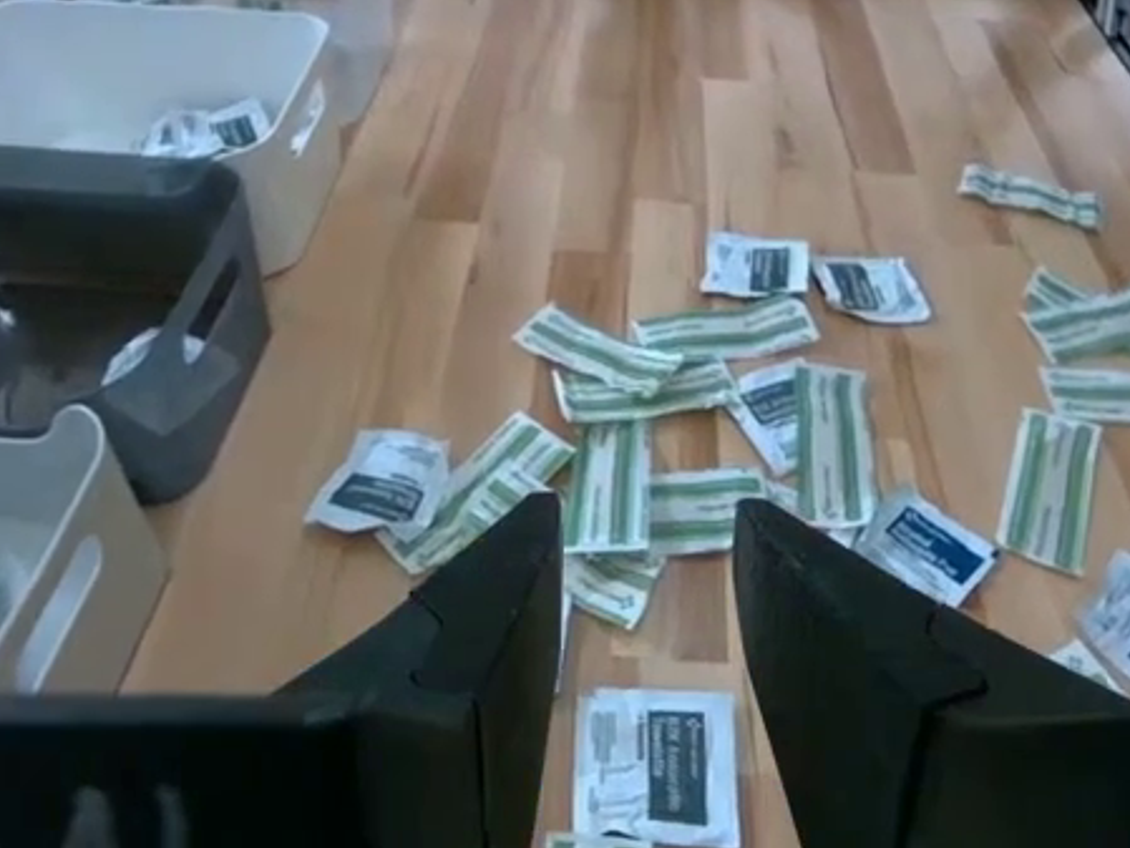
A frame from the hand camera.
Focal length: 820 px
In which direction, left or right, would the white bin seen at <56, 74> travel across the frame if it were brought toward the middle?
right

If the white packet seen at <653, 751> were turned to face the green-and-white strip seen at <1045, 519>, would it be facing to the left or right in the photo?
right

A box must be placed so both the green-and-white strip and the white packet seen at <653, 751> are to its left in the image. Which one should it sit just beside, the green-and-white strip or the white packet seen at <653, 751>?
the green-and-white strip

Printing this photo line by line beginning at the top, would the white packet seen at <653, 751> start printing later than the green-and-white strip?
yes

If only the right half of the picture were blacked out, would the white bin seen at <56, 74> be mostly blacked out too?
no

